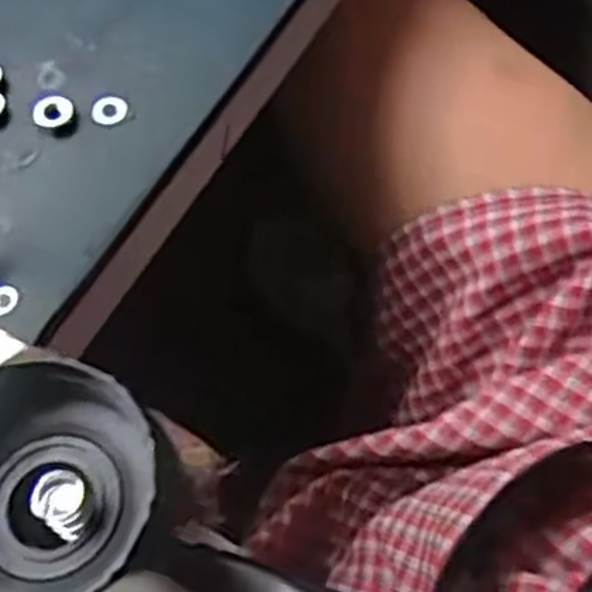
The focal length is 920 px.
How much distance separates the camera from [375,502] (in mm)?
436

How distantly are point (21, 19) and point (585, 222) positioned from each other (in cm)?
24.6

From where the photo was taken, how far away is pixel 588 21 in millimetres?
570

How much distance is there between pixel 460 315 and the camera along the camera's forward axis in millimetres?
416

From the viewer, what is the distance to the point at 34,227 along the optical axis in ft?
1.074

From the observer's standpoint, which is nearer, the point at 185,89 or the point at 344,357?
the point at 185,89

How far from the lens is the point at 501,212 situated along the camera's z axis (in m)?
0.405

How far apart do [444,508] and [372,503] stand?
0.296 ft

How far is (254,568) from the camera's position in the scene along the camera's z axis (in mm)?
261

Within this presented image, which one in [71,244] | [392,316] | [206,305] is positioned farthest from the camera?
[206,305]

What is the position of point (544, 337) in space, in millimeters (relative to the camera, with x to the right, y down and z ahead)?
(108, 18, 396)

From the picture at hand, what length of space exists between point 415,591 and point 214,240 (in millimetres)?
494

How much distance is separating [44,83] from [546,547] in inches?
10.05

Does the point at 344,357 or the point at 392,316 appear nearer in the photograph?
the point at 392,316

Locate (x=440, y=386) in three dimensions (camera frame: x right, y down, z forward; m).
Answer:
(0.069, 0.043, 0.441)

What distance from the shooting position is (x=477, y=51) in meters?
0.447

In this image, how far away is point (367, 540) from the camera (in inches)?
15.43

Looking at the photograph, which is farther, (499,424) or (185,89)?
(499,424)

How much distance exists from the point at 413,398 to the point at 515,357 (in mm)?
72

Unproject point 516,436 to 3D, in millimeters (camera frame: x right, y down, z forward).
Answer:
(93, 59, 386)

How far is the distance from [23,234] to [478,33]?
0.829ft

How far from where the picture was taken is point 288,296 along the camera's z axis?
831 mm

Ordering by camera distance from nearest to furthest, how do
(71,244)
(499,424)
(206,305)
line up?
1. (71,244)
2. (499,424)
3. (206,305)
